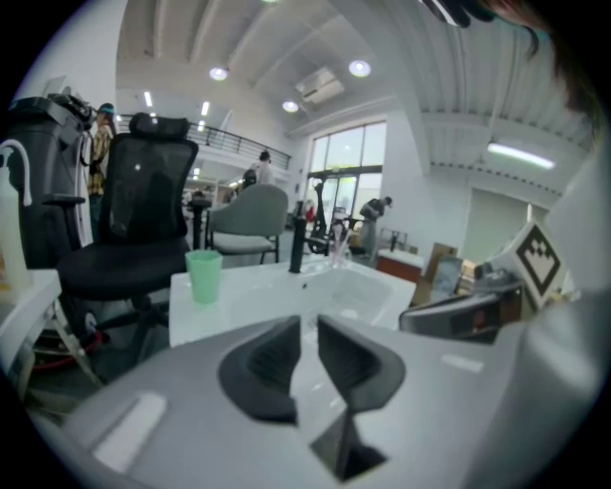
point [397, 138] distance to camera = 3.2 m
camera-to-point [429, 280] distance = 2.8 m
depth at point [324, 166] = 5.4 m
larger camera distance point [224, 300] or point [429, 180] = point [429, 180]
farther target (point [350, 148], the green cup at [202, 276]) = point [350, 148]
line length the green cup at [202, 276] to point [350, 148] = 5.9 m
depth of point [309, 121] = 5.0 m
